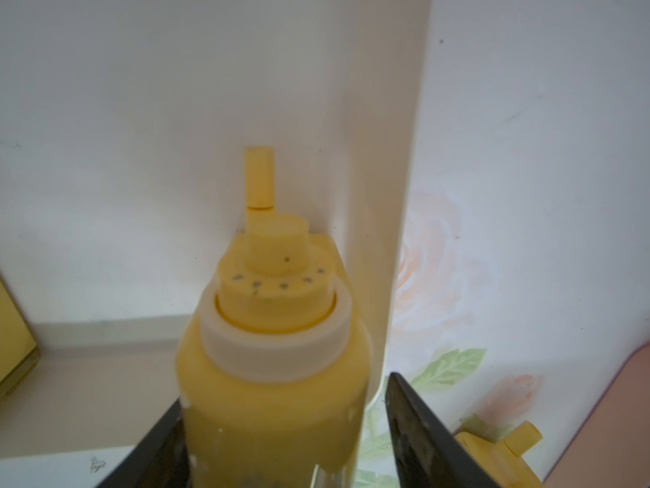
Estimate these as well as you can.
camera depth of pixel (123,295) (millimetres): 126
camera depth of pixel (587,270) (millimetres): 169
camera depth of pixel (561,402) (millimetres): 221
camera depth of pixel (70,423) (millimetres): 114
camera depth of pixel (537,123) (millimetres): 128
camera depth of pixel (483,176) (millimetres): 133
